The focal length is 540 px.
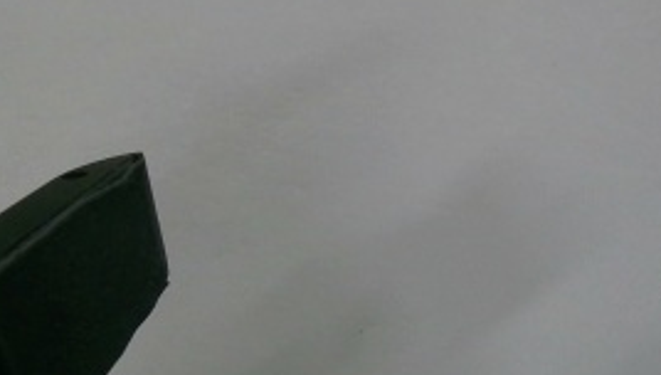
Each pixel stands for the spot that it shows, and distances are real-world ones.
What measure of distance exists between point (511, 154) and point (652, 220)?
0.051m

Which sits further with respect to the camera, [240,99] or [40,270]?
[240,99]

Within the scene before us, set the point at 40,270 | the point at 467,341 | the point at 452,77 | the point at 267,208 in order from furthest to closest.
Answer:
the point at 452,77 → the point at 267,208 → the point at 467,341 → the point at 40,270

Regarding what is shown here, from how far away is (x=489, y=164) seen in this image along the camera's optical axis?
177 millimetres

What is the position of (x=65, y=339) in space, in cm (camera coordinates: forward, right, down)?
(7.1, -3.3, 1.9)

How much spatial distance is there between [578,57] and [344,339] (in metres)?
0.137

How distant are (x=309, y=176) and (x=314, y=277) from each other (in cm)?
3.4

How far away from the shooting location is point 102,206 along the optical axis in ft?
0.258

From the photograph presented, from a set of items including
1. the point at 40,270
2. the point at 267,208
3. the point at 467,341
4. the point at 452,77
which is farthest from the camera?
the point at 452,77

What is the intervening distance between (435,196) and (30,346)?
128 mm

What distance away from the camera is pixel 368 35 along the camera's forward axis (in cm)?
20.2

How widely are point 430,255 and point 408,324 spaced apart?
0.90 inches

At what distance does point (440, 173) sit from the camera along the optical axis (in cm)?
17.5

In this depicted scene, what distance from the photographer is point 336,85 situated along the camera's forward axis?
0.192m

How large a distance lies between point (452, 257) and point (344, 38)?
0.301ft

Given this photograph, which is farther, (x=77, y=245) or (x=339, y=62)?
(x=339, y=62)

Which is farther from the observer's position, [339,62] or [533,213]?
[339,62]

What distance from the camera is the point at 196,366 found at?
0.150 metres

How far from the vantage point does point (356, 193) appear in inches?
6.79

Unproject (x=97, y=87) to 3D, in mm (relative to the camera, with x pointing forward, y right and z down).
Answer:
(192, -77, -33)

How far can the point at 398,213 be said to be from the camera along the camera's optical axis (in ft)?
0.555

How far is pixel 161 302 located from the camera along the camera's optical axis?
15.8 cm

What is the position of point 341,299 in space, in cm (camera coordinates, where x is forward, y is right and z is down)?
(15.7, 0.4, 3.3)
